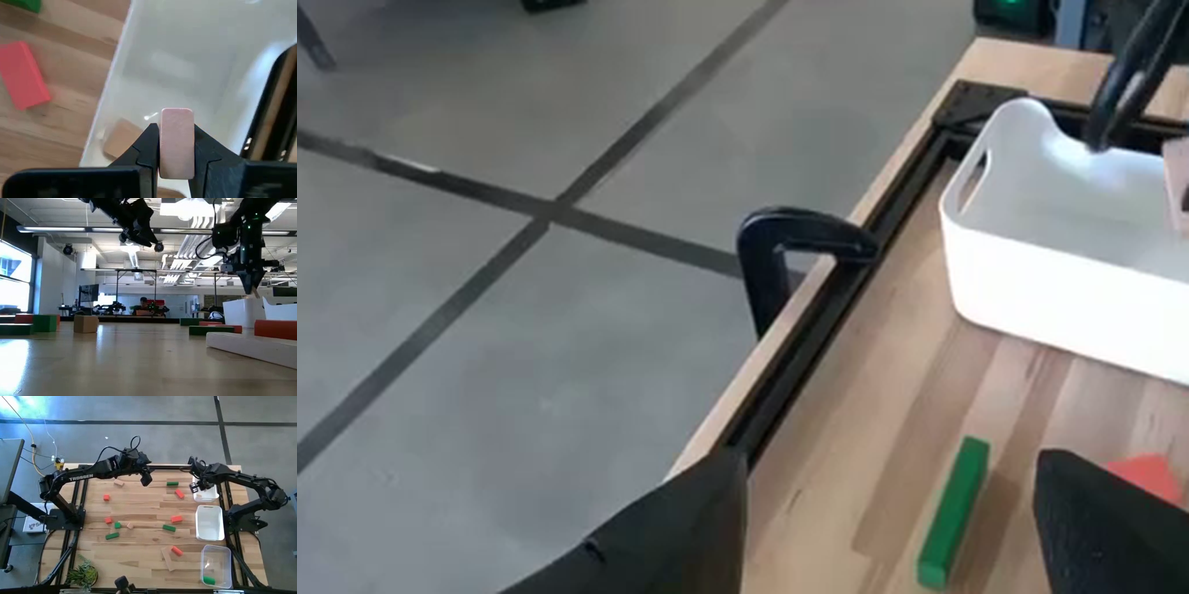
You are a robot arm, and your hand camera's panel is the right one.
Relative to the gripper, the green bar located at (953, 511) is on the right.
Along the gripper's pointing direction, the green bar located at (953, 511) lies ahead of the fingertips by 227 mm.
